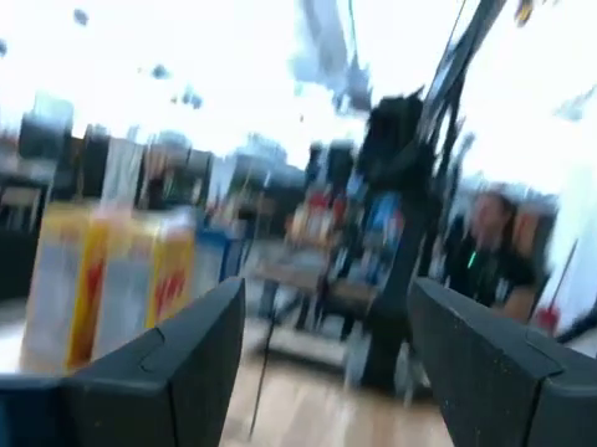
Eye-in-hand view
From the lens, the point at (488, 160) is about 4104 millimeters away.
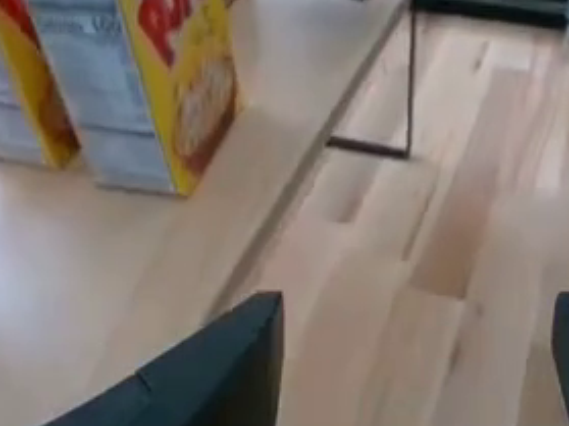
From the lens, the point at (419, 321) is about 409 millimeters away.
